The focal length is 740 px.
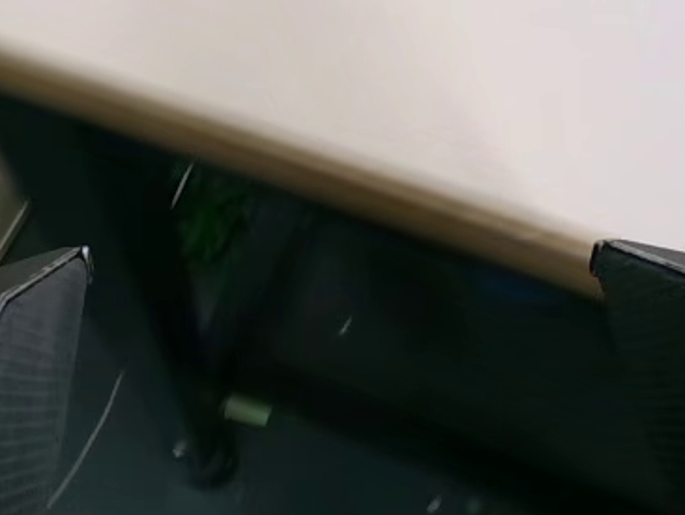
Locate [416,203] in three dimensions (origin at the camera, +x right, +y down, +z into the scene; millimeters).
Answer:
(18, -14, 189)

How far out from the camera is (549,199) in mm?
186

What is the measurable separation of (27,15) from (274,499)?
0.715 metres

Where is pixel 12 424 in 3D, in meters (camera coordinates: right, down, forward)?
(-0.033, 0.017, 0.071)

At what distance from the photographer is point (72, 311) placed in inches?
3.71

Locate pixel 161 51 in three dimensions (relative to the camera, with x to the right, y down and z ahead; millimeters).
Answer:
(-50, -57, 198)

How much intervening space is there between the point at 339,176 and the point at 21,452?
130 millimetres

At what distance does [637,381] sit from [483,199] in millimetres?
94

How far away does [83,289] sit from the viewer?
99 mm

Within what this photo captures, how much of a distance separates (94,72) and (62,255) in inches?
4.70

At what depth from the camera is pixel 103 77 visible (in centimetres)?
19.5

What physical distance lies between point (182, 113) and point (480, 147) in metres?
0.078

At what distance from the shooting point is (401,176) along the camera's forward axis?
18.8 centimetres

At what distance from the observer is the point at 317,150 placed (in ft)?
0.624

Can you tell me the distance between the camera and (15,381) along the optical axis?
7.3 cm

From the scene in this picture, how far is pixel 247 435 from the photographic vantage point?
0.849 metres

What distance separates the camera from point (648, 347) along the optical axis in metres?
0.094

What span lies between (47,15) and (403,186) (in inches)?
4.48
